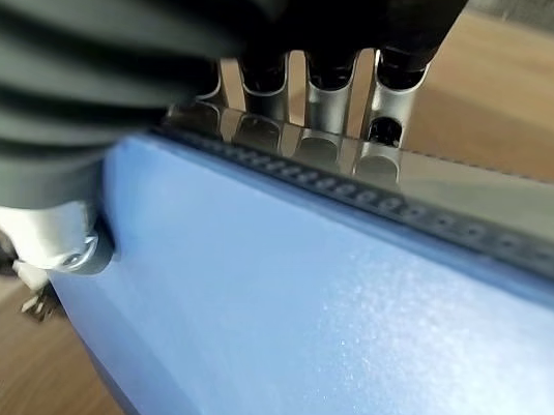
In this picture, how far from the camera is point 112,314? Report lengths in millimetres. Depth: 113 mm.
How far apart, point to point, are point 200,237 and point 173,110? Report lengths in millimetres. roughly 30 mm
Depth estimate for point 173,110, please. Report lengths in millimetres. Its depth is about 72 mm.
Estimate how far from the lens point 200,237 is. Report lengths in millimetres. 64 mm, roughly.
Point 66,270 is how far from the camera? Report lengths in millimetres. Roughly 84 mm from the viewpoint.
